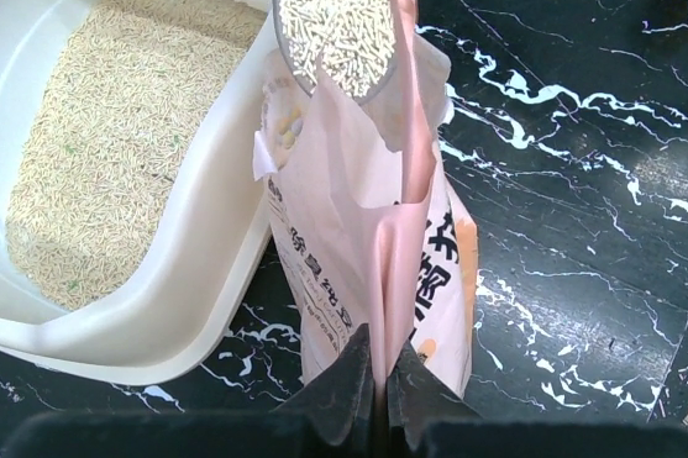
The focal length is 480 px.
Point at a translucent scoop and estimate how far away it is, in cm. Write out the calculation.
Pixel: (304, 29)
Endpoints: (277, 39), (381, 39)
Size in the image = 381 - 277 = 104 px
Actual size ≈ 4.2 cm
Depth = focal length × actual size / size in the image = 480 × 4.2 / 104 = 19.4 cm
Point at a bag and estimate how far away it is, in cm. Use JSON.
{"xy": [376, 233], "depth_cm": 11.2}
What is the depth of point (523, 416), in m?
0.375
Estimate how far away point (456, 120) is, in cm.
40.6
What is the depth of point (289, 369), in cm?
39.2
